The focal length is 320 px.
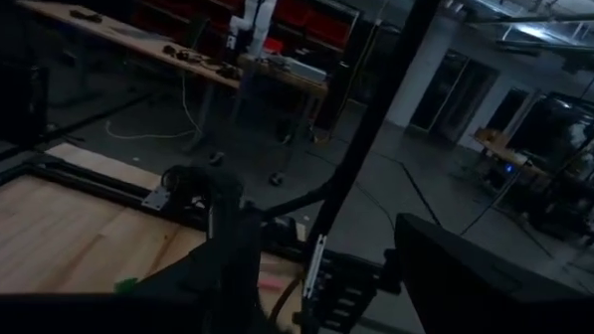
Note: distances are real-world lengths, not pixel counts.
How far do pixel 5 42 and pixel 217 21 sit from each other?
1996mm

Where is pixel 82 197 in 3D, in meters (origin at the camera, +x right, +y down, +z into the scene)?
(-0.518, 0.073, 0.775)

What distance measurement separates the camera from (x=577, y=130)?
4756mm

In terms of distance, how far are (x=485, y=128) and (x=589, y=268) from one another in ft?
8.423

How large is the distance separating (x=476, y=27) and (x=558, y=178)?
9.007 feet

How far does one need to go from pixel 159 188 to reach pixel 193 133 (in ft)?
8.292

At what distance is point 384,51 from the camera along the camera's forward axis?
4.760 meters

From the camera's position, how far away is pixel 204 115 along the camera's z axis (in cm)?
304.8

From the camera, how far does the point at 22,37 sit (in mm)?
3092

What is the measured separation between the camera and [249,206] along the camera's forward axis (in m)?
0.950

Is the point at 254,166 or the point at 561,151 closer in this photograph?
the point at 254,166

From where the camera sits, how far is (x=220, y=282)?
0.066 metres

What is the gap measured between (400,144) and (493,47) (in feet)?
7.214

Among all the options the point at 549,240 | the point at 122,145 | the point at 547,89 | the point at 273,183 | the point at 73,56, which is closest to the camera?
the point at 122,145

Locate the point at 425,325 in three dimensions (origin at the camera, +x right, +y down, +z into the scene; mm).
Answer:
(35, 44, 86)

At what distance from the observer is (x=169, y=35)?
3.875 metres

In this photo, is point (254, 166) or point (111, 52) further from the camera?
point (111, 52)

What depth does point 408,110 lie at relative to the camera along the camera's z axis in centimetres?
600.9

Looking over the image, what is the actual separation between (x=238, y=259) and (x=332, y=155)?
4257mm

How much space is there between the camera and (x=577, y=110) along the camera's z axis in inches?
189.05

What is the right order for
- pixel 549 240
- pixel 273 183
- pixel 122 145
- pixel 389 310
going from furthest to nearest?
pixel 549 240 → pixel 273 183 → pixel 122 145 → pixel 389 310

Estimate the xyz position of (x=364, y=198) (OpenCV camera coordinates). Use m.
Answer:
(0.761, 0.354, 3.611)

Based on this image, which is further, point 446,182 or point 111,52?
point 446,182
